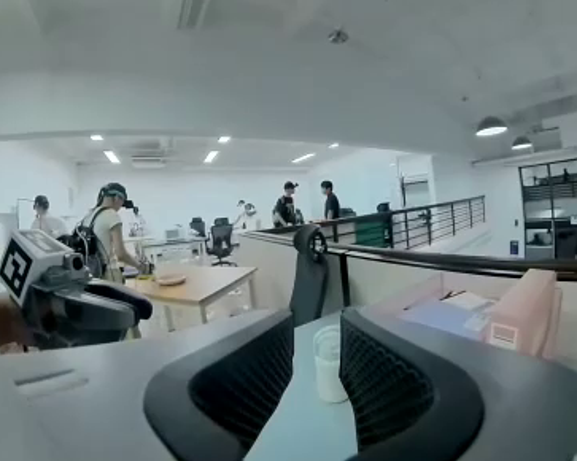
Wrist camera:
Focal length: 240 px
> camera to the point at (x=134, y=301) distance pls
Answer in a sentence.
It's about 0.9 feet away.
> camera to the point at (x=120, y=102) distance pls
Answer in a sentence.
It's about 6.5 feet away.
> camera to the point at (x=193, y=3) distance pls
Answer in a sentence.
It's about 5.6 feet away.
> camera to the point at (x=382, y=58) distance pls
Answer in a sentence.
It's about 9.2 feet away.
> camera to the point at (x=204, y=11) distance pls
Answer in a sentence.
It's about 6.0 feet away.
